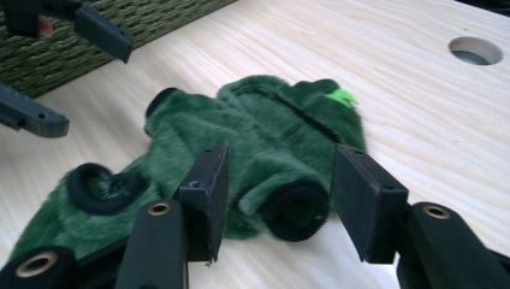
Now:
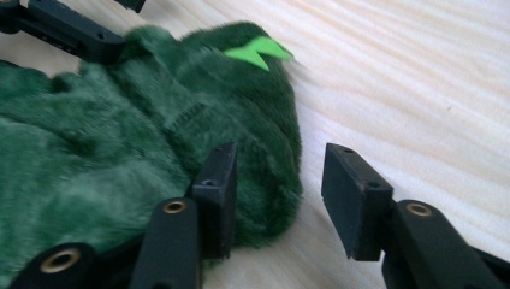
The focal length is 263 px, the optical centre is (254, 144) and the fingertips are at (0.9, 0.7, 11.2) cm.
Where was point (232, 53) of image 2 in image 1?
[330, 96]
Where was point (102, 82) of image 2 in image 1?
[240, 106]
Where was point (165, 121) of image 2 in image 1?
[272, 135]
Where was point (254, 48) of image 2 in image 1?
[339, 95]
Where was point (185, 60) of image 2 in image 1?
[309, 97]
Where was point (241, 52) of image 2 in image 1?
[332, 97]
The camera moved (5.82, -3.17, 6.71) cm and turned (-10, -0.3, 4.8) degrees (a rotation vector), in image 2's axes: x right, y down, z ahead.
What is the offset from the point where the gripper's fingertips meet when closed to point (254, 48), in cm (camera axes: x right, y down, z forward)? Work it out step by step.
Same point in image 1: (339, 95)
Lens distortion: small
With the camera's turn undone = (339, 95) rotated by (10, 0.3, -4.8) degrees = (338, 38)
Parallax in x = 338 - 254 = 84 px
Pixels from centre = 338 - 254 = 84 px
Depth = (focal length * move right - pixels from centre * move ahead) / parallax = (263 * 5.82 - 84 * 6.71) / 84 = (1530.66 - 563.64) / 84 = 967.02 / 84 = 11.5 cm
Right of the camera = (x - centre x) * depth / focal length = (254 - 254) * 11.5 / 263 = 0.0 cm
Down from the camera = (y - centre y) * depth / focal length = (48 - 144) * 11.5 / 263 = -4.2 cm
From the fingertips = (right, down, depth) - fingertips = (0.0, -4.2, 11.5) - (0.9, 0.7, 11.2) = (-0.9, -4.9, 0.3) cm
Would the fingertips close on that exact spot? no
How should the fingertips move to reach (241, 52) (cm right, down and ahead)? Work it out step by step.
Same point in image 1: (332, 97)
Lens distortion: small
With the camera's turn undone = (332, 97) rotated by (10, 0.3, -4.8) degrees = (331, 41)
Parallax in x = 331 - 241 = 90 px
Pixels from centre = 331 - 254 = 77 px
Depth = (focal length * move right - pixels from centre * move ahead) / parallax = (263 * 5.82 - 77 * 6.71) / 90 = (1530.66 - 516.67) / 90 = 1013.99 / 90 = 11.3 cm
Right of the camera = (x - centre x) * depth / focal length = (241 - 254) * 11.3 / 263 = -0.6 cm
Down from the camera = (y - centre y) * depth / focal length = (52 - 144) * 11.3 / 263 = -4.0 cm
From the fingertips = (right, down, depth) - fingertips = (-0.6, -4.0, 11.3) - (0.9, 0.7, 11.2) = (-1.5, -4.7, 0.1) cm
Would the fingertips close on that exact spot? no
